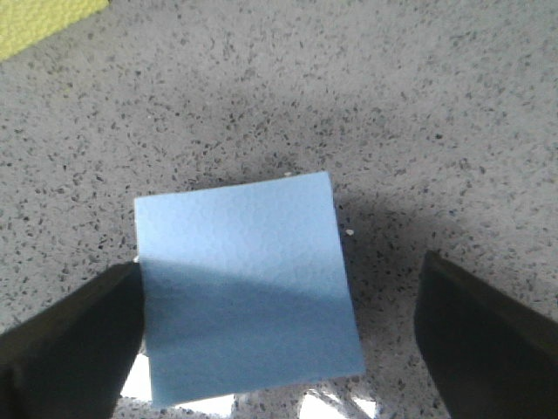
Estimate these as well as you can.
Which of the two, the spot at pixel (367, 119) or the spot at pixel (207, 223), is further from the camera?
Answer:
The spot at pixel (367, 119).
How much distance lies between the spot at pixel (394, 290) and the spot at pixel (534, 79), point to point in cm?
Answer:
12.2 cm.
Compute the depth of the spot at pixel (534, 79) in camera coordinates. In cm, please.
Answer:
20.6 cm.
